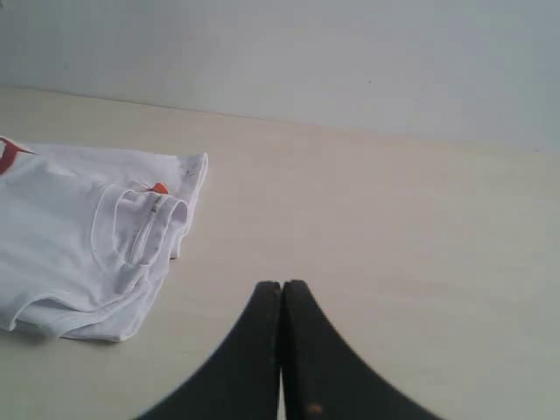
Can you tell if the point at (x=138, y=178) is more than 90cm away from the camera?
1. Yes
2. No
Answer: 2.
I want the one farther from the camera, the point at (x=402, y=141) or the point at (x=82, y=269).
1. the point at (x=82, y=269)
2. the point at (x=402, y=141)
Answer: 2.
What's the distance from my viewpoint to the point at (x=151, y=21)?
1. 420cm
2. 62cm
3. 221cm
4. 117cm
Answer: 2.
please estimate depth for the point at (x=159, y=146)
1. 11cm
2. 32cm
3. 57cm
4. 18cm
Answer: 3.
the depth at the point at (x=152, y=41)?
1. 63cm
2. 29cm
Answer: 1.
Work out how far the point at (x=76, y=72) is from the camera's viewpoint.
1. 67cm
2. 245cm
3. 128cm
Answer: 1.
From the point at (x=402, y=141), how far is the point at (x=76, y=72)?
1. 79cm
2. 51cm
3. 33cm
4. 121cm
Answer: 2.
